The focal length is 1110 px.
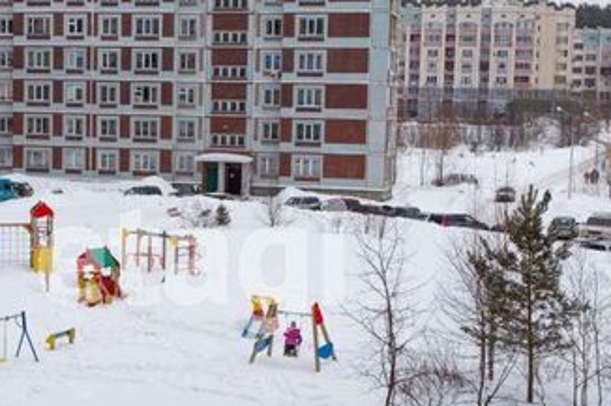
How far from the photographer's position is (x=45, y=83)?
70973 mm

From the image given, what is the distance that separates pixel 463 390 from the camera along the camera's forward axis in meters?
23.5

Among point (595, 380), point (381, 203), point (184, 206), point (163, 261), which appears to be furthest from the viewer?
point (381, 203)

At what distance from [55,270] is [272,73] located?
35670 mm

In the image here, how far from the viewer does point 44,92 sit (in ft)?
234

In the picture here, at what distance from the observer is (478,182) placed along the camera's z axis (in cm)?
8149

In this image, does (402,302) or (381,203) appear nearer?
(402,302)

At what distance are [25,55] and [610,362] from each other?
53.9 meters

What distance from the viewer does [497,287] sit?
23.5 m

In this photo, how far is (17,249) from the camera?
38842 millimetres

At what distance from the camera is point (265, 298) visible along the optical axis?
3163 centimetres

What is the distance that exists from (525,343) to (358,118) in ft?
142

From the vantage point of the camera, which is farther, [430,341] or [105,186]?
[105,186]

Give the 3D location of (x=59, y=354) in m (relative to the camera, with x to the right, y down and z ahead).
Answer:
(-5.74, 3.54, 25.32)

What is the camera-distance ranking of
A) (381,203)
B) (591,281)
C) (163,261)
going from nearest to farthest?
(591,281) < (163,261) < (381,203)

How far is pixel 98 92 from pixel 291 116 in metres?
13.1

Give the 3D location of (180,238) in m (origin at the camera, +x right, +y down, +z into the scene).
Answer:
(-4.36, 1.24, 38.58)

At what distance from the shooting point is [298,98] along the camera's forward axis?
219 ft

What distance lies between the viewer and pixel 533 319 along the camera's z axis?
24398 millimetres

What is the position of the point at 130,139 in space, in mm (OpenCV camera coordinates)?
(-11197, -4098, 70326)

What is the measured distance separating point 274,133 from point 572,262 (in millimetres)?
31745

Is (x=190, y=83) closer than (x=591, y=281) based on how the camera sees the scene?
No

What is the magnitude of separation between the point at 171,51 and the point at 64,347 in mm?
45318
